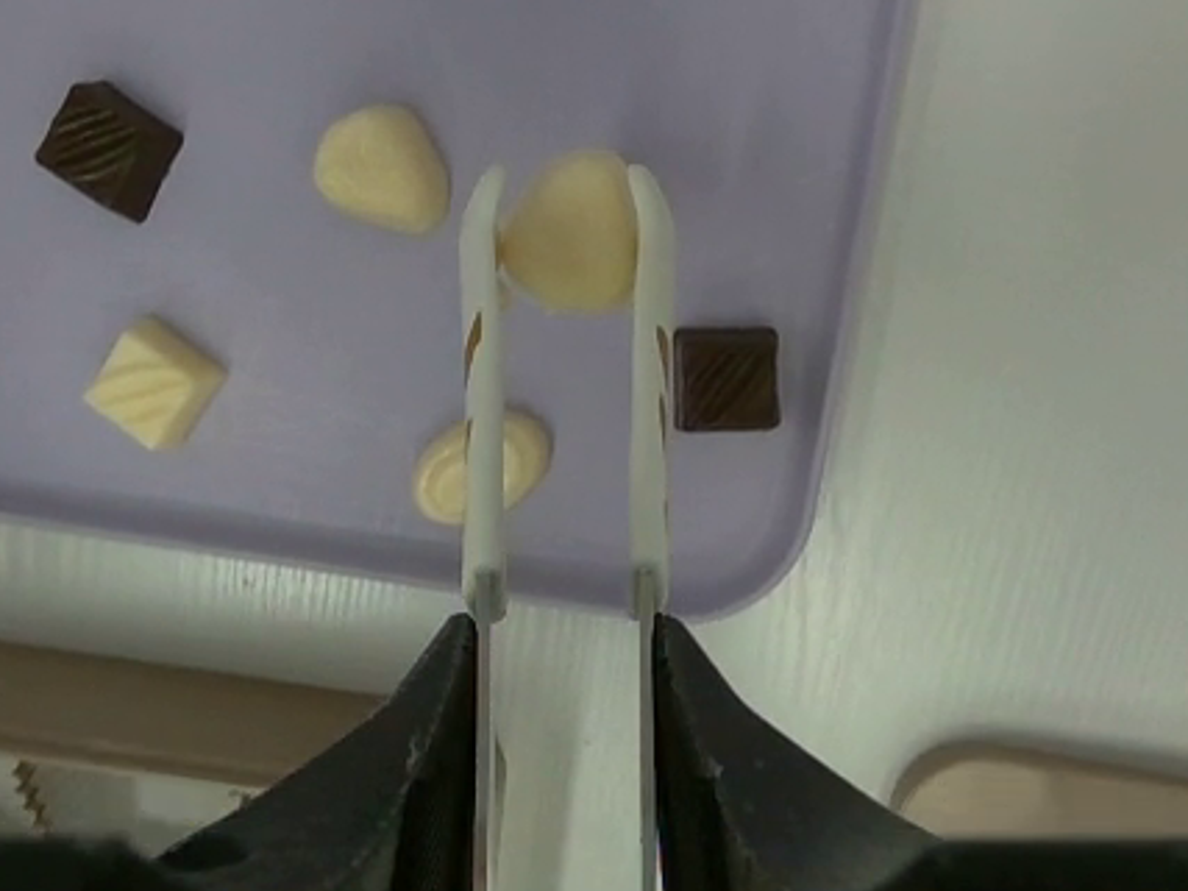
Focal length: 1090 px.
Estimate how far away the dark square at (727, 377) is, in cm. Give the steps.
Physical size: about 2.7 cm
Opposite edges: (727, 327), (727, 432)
Size in the image = 432 - 327 = 105 px
Distance = focal length * physical size / size in the image = 1090 * 2.7 / 105 = 28.0 cm
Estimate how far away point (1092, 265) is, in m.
0.275
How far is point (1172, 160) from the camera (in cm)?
26.8
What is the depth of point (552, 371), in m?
0.288
